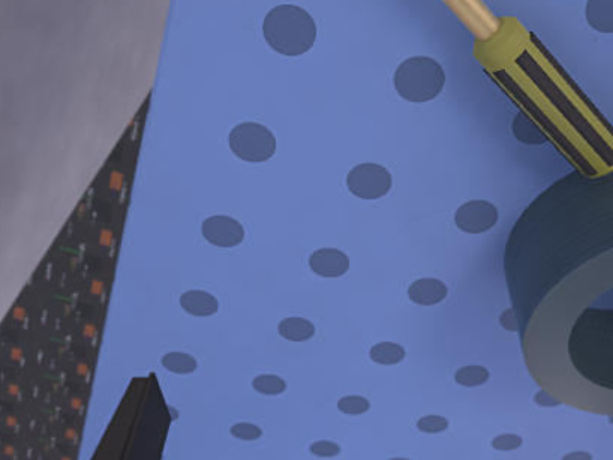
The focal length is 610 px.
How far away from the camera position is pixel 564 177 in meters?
0.240

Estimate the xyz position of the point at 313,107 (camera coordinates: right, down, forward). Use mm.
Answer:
(3, -47, 232)

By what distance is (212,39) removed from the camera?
0.218m

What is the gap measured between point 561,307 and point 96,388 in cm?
26.2

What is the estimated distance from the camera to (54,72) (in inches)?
21.41

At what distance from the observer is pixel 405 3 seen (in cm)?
20.2

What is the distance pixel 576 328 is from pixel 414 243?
0.086 meters

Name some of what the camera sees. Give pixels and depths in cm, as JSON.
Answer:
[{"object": "screwdriver", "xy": [502, 45], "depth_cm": 18.8}]

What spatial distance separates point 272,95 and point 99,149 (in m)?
0.628

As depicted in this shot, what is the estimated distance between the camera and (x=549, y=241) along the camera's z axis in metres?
0.228

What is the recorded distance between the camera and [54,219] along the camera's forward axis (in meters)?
0.708

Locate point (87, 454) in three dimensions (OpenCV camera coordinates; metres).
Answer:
(-0.137, 0.141, 0.410)

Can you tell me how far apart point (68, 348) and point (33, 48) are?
1.526 m

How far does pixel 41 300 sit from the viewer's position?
5.663ft

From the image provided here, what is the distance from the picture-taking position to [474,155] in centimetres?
23.8
